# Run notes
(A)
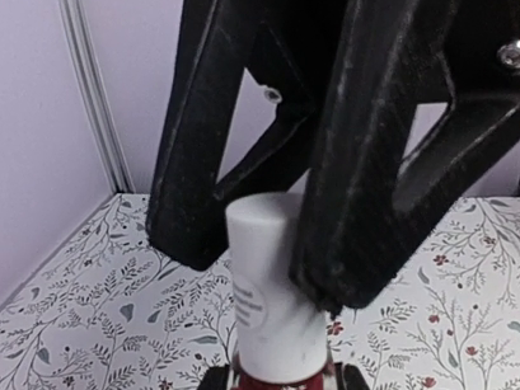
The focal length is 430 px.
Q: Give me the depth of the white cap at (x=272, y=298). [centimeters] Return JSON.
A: {"estimate_cm": 6.7}
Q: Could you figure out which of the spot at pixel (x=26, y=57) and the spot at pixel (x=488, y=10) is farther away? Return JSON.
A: {"estimate": "spot at pixel (x=26, y=57)"}
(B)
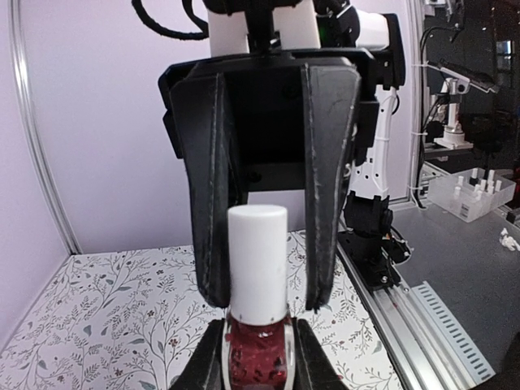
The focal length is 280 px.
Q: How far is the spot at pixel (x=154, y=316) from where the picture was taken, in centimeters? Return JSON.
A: {"estimate_cm": 44.9}
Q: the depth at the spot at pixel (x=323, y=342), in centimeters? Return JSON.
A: {"estimate_cm": 36.8}
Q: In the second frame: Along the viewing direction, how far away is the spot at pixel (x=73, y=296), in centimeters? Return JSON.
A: {"estimate_cm": 49.8}
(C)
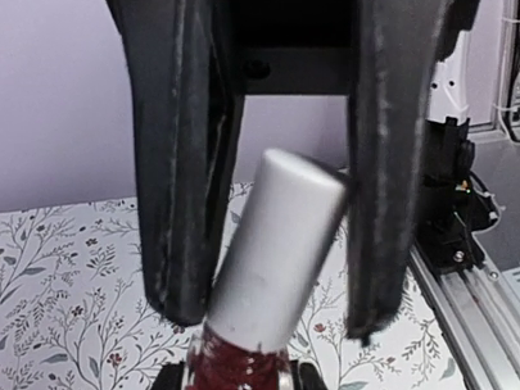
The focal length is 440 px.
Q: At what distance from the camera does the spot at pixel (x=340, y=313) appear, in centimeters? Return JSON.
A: {"estimate_cm": 43.1}
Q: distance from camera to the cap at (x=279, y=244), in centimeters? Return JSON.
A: {"estimate_cm": 6.8}
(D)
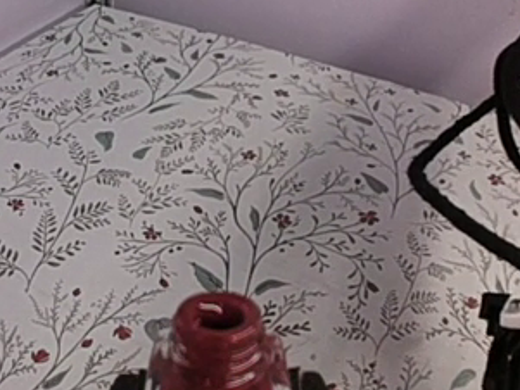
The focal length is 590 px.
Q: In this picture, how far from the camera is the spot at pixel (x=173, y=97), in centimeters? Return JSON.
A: {"estimate_cm": 60.7}
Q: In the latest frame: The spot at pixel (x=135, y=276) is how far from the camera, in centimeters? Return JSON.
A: {"estimate_cm": 41.2}
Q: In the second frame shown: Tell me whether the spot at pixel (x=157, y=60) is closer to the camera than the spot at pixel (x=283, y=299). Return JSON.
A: {"estimate": false}
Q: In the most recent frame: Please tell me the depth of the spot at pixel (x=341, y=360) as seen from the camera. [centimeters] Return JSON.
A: {"estimate_cm": 38.0}
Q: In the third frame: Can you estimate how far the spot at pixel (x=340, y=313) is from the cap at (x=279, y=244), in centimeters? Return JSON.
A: {"estimate_cm": 38.9}
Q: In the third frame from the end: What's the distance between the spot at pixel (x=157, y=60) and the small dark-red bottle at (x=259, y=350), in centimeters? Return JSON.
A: {"estimate_cm": 63.3}
